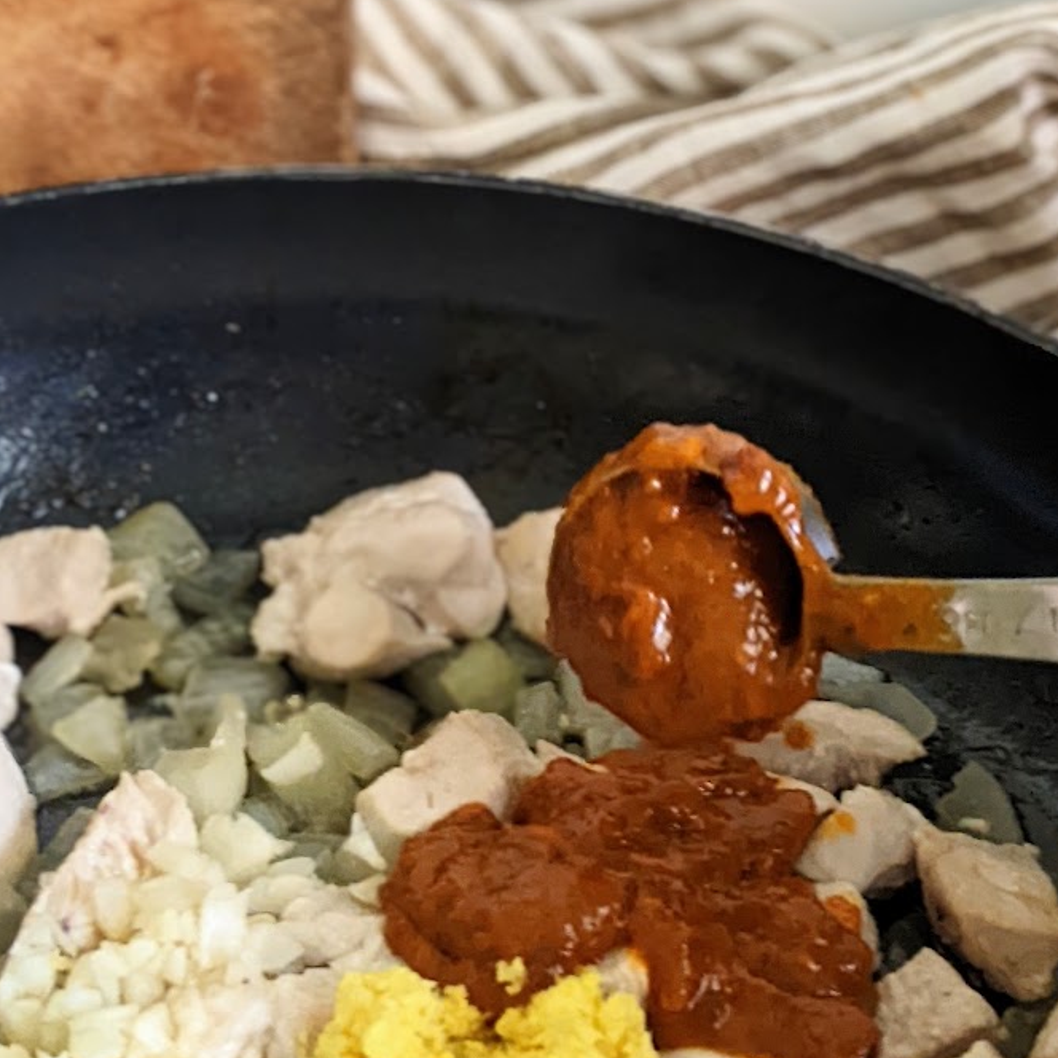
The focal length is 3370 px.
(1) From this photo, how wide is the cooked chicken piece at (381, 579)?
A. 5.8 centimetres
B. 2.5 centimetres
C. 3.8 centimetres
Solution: B
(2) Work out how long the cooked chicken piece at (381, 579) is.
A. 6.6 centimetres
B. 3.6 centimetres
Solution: B
